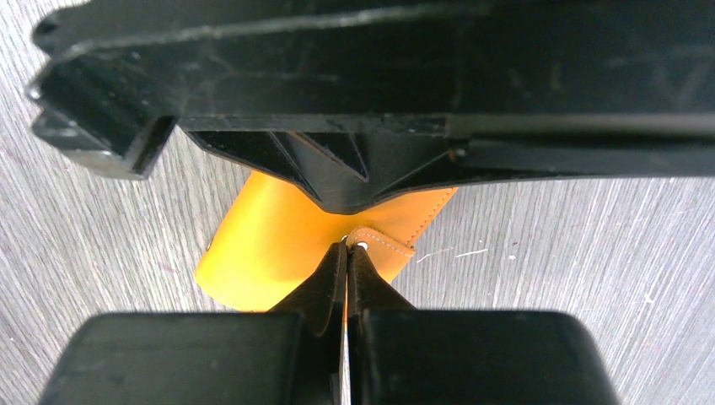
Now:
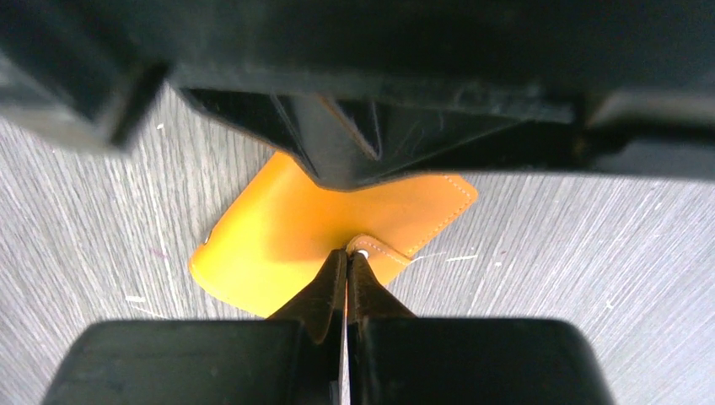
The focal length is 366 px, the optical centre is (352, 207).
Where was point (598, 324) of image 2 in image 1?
[642, 323]
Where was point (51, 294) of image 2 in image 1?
[70, 319]
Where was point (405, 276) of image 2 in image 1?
[415, 277]
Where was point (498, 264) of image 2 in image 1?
[512, 257]
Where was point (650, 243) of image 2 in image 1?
[676, 221]
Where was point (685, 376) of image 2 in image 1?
out of view
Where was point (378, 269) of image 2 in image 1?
[379, 262]
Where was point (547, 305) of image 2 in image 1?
[577, 303]
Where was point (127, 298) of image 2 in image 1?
hidden
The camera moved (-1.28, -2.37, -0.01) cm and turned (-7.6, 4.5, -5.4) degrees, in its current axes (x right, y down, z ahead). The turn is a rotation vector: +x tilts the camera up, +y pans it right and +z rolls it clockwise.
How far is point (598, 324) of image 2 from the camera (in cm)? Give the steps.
In image 1: (642, 323)
Lens distortion: small
Without the rotation = (642, 323) rotated by (7.6, -4.5, 5.4) degrees = (580, 290)
Parallax in y = 290 − 324 = -34 px
Pixels from centre = 290 − 207 = 83 px
Depth = (focal length × move down − pixels from centre × move ahead) ÷ parallax = (366 × (-2.37) − 83 × (-0.01)) ÷ (-34) = (-867.42 − (-0.83)) ÷ (-34) = -866.59 ÷ (-34) = 25.5 cm
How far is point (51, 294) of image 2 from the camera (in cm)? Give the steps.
In image 1: (70, 319)
Lens distortion: small
Without the rotation = (70, 319) rotated by (7.6, -4.5, 5.4) degrees = (22, 244)
Parallax in y = 244 − 294 = -50 px
Pixels from centre = 244 − 207 = 37 px
Depth = (focal length × move down − pixels from centre × move ahead) ÷ parallax = (366 × (-2.37) − 37 × (-0.01)) ÷ (-50) = (-867.42 − (-0.37)) ÷ (-50) = -867.05 ÷ (-50) = 17.3 cm
